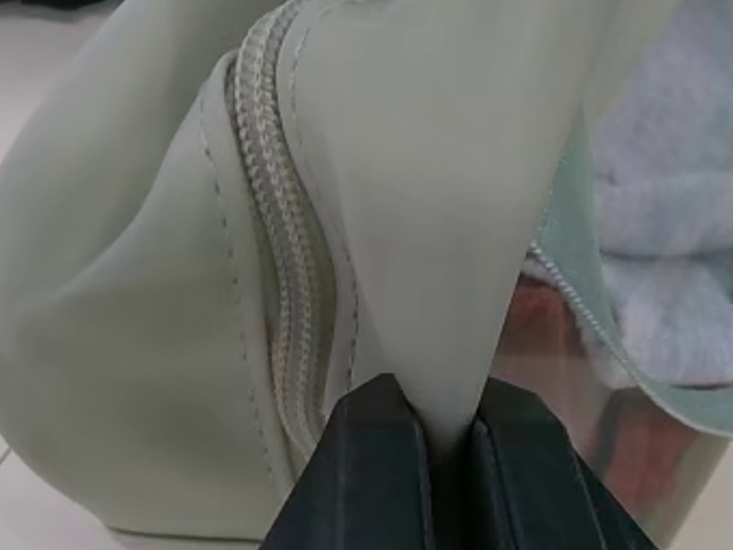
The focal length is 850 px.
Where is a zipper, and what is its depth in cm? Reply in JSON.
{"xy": [292, 229], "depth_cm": 10.4}
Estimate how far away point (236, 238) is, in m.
0.107
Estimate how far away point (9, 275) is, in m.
0.127
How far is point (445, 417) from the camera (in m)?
0.085
